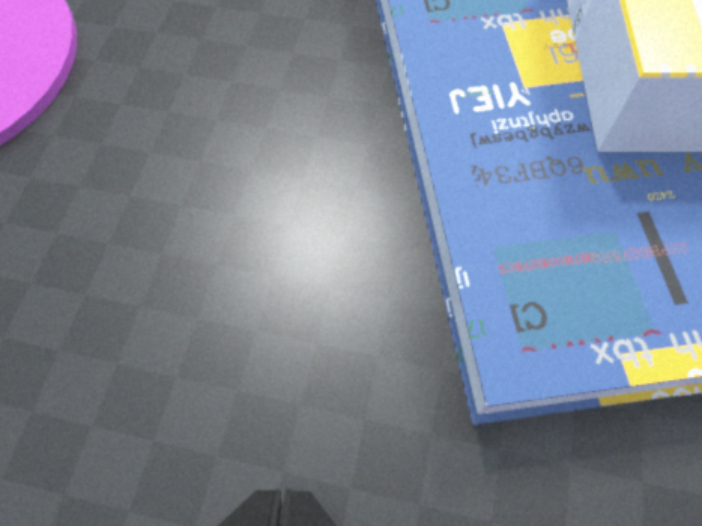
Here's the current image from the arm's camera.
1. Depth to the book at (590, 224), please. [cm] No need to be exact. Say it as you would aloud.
Fourteen centimetres
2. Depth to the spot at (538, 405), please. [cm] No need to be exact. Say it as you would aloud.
Fourteen centimetres
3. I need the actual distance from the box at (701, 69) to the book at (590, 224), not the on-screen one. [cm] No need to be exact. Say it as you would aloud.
Four centimetres
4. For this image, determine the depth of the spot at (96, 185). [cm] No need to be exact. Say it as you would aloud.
Seventeen centimetres
